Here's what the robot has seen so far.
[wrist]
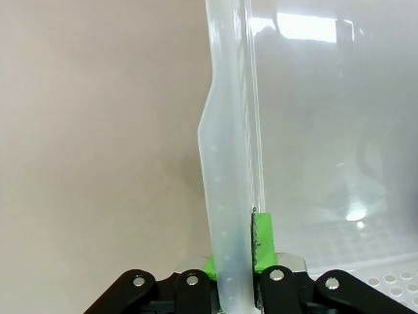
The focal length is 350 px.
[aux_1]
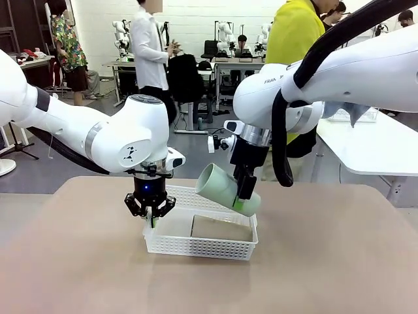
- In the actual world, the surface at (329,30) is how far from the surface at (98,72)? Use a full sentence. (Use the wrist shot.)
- In the real scene, the surface at (329,30) and the surface at (98,72) are separated by 14.0 centimetres, point to point.
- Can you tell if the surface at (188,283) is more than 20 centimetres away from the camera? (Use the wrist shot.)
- no
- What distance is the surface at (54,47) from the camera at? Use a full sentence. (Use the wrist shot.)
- As far as I can tell, the surface at (54,47) is 20.6 centimetres from the camera.
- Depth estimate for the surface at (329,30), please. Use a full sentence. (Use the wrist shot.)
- In camera coordinates, the surface at (329,30) has a depth of 17.8 centimetres.
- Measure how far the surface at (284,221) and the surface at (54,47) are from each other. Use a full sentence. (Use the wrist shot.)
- The surface at (54,47) lies at a distance from the surface at (284,221) of about 19.0 centimetres.
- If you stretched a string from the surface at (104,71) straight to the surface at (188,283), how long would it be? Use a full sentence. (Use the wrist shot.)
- Taking depth into account, the surface at (104,71) and the surface at (188,283) are 14.8 centimetres apart.
